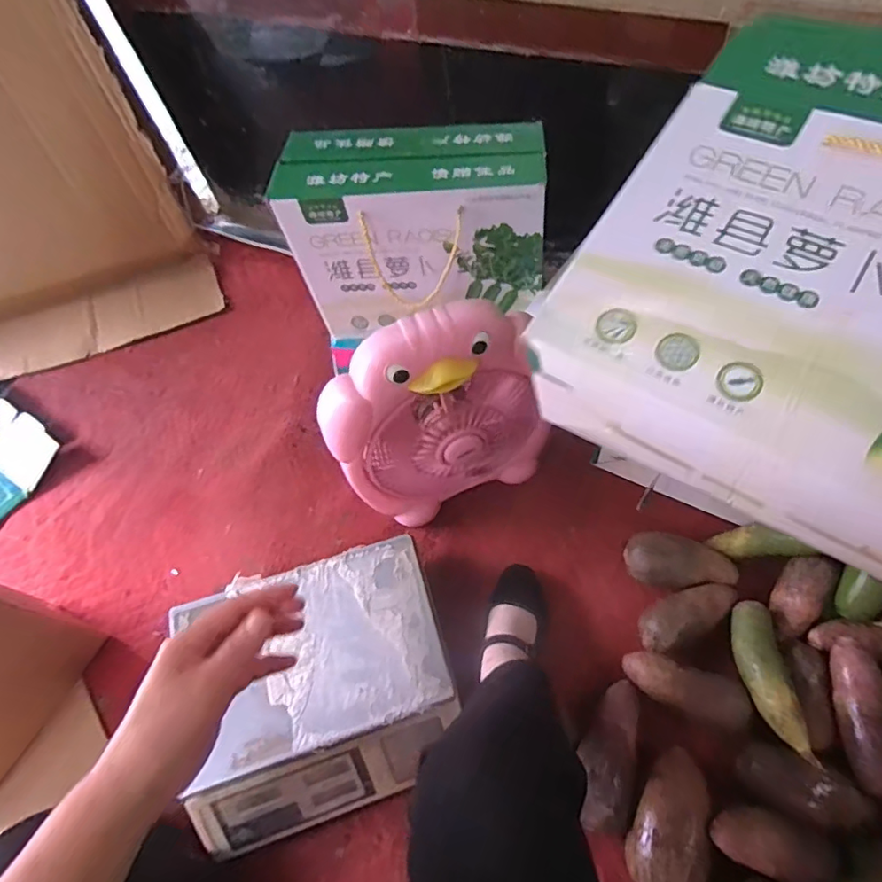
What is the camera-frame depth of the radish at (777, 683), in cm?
71.6
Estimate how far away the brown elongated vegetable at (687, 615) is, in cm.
79.1
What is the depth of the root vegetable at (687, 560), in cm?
82.8
